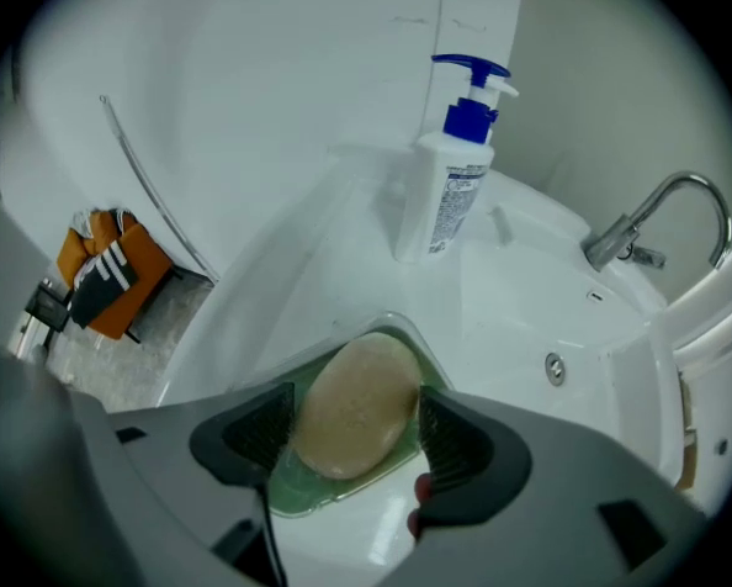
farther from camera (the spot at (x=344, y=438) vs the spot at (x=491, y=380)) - the spot at (x=491, y=380)
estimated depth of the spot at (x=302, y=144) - 27 cm
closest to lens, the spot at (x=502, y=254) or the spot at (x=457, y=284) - the spot at (x=457, y=284)
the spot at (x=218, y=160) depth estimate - 31 cm
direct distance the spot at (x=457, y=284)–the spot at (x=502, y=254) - 10 cm
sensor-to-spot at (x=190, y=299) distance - 141 cm
